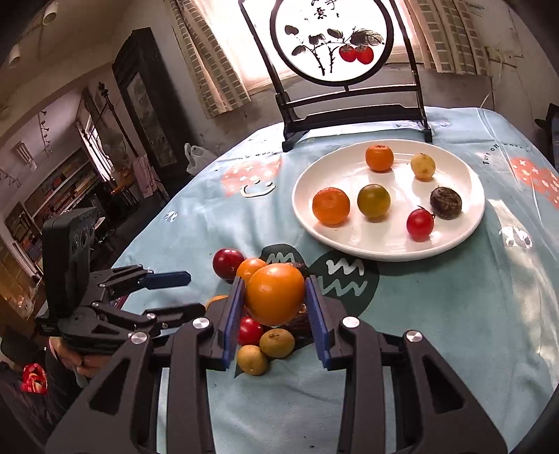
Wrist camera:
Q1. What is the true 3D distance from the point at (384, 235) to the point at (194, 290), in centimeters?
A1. The distance is about 24.3 centimeters.

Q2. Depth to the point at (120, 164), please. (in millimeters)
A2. I'd estimate 2052 millimeters.

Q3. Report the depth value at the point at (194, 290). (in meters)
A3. Close to 0.262 meters.

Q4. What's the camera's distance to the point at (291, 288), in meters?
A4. Close to 0.110 meters.

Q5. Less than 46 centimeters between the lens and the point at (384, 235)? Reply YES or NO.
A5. YES

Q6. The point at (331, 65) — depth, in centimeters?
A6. It's roughly 38.0 centimeters from the lens.

